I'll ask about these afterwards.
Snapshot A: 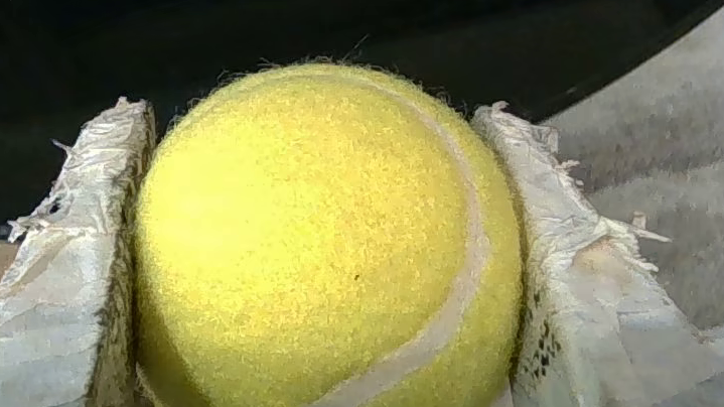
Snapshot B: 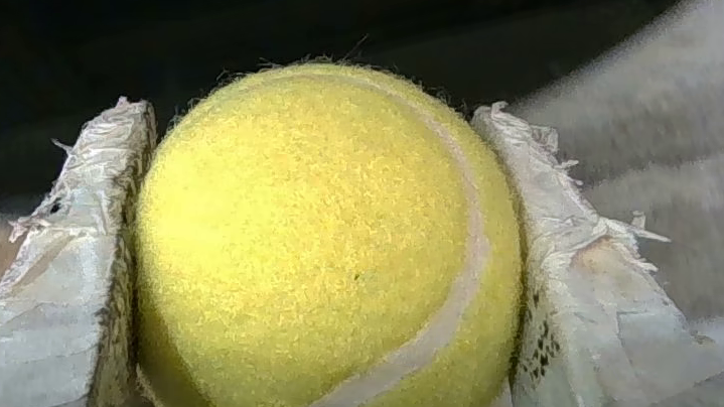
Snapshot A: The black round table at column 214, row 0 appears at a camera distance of 28.7 cm.
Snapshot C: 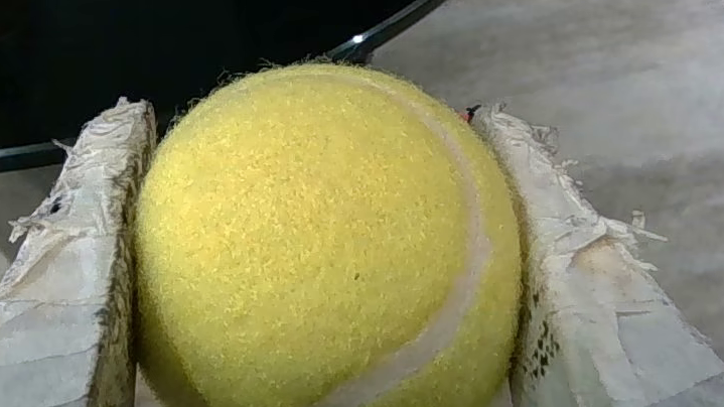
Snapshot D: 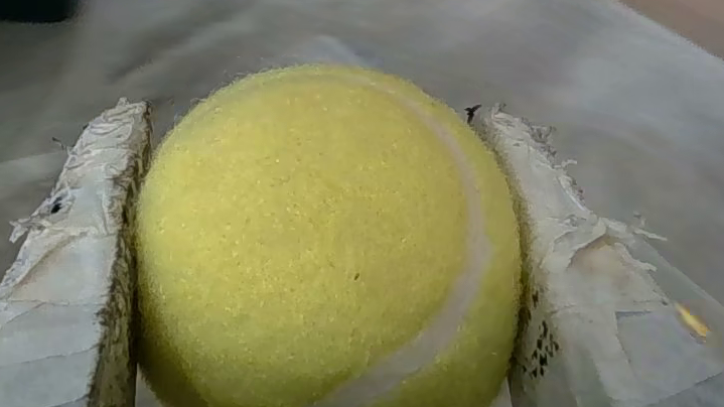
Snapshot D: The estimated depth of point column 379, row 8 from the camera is 107.7 cm.
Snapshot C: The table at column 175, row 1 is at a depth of 44.3 cm.
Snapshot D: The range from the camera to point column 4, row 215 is 83.6 cm.
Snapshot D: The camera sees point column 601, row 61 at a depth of 101.7 cm.
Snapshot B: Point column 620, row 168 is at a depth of 74.1 cm.
